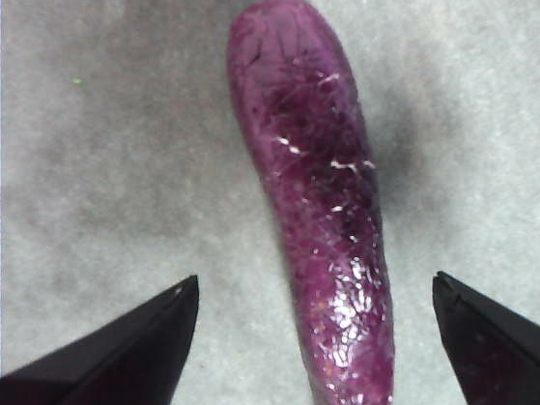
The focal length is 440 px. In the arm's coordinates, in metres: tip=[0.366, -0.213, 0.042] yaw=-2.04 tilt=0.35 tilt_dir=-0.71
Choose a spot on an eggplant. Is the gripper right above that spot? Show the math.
Eggplant: pixel (325, 227)
Spot straight below the gripper: (316, 288)
Offset right in the image ≈ 0.003 m
Offset up in the image ≈ 0.019 m
Image right, in the arm's axes = (cos(yaw), sin(yaw)) = (cos(-2.04), sin(-2.04)) = (-0.452, -0.892)
Image up, in the arm's axes = (-sin(yaw), cos(yaw)) = (0.892, -0.452)
Move = offset right · image right + offset up · image up = 0.003 · (-0.452, -0.892) + 0.019 · (0.892, -0.452) = (0.016, -0.011) m
Target = tip + move = (0.366, -0.213) + (0.016, -0.011) = (0.382, -0.224) m
Length of the move = √(0.016² + (-0.011)²) = 0.019 m
Lined up (within 0.02 m)? 0.019 < 0.02, so yes
